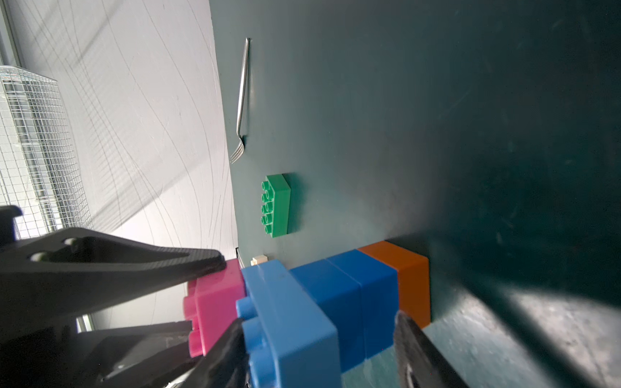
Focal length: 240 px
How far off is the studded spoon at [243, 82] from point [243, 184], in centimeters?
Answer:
19.7 centimeters
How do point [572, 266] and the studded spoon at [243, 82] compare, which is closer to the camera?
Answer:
point [572, 266]
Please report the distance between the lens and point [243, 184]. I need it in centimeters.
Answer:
51.5 centimeters
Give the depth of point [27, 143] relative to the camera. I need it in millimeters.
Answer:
577 millimeters
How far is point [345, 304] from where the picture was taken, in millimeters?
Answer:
93 millimeters
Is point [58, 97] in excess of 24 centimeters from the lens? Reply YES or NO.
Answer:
YES
